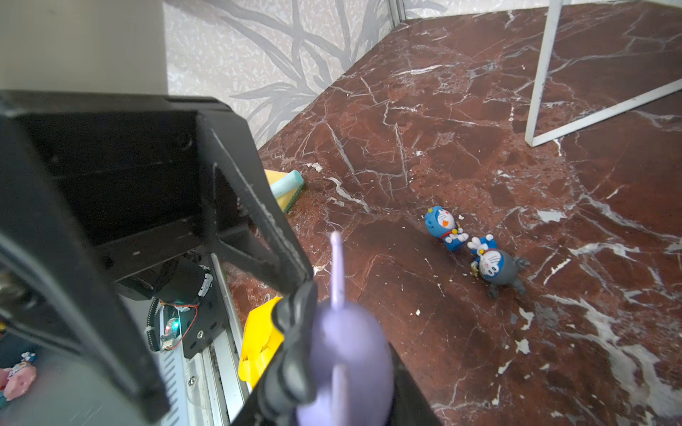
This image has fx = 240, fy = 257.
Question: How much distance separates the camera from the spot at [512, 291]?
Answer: around 0.218 m

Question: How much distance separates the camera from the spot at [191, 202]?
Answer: around 0.121 m

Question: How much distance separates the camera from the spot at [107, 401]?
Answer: around 0.350 m

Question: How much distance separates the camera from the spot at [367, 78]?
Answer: around 0.565 m

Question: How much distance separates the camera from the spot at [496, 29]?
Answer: around 0.452 m

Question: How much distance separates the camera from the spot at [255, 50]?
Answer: around 0.567 m

